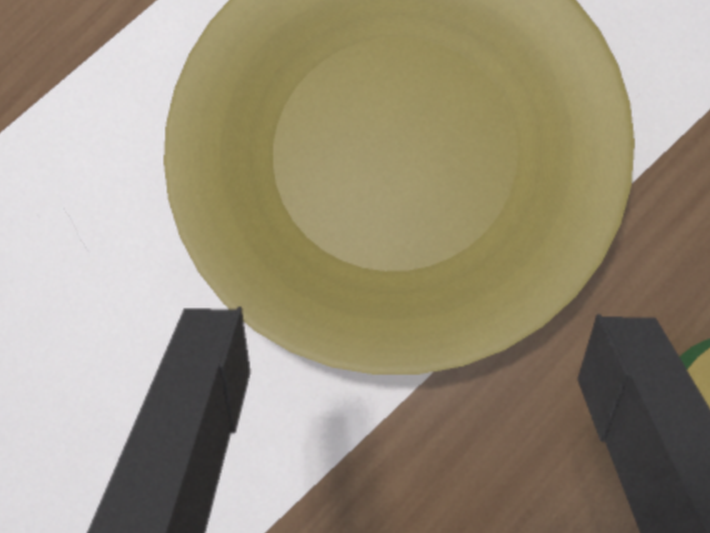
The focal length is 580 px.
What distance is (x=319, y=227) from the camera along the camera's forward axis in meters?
0.23

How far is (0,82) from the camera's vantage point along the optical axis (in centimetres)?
25.8

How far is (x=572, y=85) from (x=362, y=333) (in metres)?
0.12

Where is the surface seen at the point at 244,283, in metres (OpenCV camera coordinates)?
(-0.041, 0.006, 0.215)

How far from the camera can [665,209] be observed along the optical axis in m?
0.22

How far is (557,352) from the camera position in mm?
219

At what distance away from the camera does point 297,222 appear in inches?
9.09

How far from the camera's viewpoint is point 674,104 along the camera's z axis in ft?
0.74

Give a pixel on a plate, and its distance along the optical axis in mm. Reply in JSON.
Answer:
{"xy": [399, 150], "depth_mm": 230}

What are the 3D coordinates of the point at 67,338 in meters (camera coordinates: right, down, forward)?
(-0.117, 0.029, 0.239)

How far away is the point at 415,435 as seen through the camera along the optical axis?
0.724 feet

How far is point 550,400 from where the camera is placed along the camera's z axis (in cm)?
21.7
